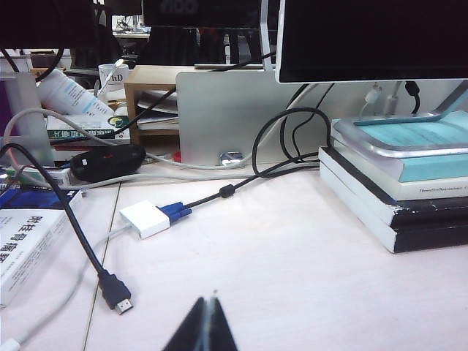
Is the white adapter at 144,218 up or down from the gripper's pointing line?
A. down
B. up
A
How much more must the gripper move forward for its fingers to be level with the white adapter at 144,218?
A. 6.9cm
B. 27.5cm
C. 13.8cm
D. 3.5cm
B
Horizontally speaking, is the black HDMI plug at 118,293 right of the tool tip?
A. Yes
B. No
B
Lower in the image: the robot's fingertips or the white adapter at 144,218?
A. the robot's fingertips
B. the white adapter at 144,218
A
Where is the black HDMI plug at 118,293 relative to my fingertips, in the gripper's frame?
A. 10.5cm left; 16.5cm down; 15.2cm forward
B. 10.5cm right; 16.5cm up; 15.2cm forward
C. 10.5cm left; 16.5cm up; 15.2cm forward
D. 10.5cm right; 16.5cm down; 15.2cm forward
A
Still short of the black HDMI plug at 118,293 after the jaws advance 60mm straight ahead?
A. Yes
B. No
A
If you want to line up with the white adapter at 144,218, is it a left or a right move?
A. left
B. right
A
